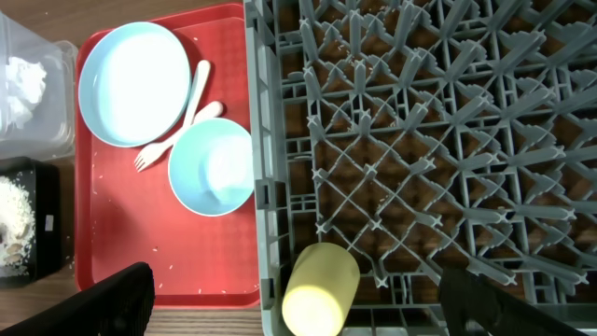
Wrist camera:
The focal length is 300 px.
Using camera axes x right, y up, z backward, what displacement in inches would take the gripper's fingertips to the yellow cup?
(1.2, -2.7, -7.6)
